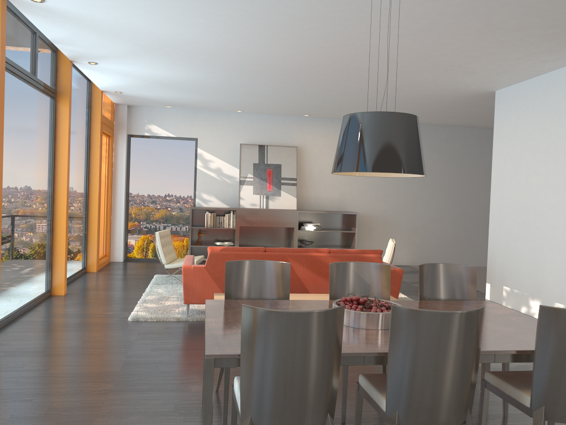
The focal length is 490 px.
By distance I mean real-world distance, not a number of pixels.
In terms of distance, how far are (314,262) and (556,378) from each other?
3402 millimetres

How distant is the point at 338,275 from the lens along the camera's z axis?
3.70m

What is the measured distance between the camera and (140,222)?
10.1 m

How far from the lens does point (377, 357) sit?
7.91ft

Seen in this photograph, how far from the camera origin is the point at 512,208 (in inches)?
272

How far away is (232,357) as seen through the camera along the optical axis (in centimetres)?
228

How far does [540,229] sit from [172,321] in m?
4.73

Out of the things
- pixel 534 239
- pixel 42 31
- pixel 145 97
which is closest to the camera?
pixel 42 31

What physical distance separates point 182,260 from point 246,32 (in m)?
3.91

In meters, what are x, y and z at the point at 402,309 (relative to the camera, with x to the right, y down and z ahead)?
(0.55, 0.46, 2.25)

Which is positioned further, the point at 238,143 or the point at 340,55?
the point at 238,143

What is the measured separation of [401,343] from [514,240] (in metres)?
5.28

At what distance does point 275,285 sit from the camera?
3.62m

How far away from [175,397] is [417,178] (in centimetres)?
858

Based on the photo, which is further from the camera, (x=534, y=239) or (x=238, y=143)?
(x=238, y=143)

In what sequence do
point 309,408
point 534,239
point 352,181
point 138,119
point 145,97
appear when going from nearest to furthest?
point 309,408
point 534,239
point 145,97
point 138,119
point 352,181

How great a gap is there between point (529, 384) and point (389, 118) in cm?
164

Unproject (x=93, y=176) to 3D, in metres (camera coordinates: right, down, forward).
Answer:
(-3.28, -0.54, 8.48)

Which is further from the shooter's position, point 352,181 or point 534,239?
point 352,181

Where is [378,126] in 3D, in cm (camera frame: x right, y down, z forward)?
(53, -46, 274)

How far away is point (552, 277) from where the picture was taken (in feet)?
19.9

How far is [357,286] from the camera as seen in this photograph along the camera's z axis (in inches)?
148

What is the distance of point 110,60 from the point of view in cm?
644
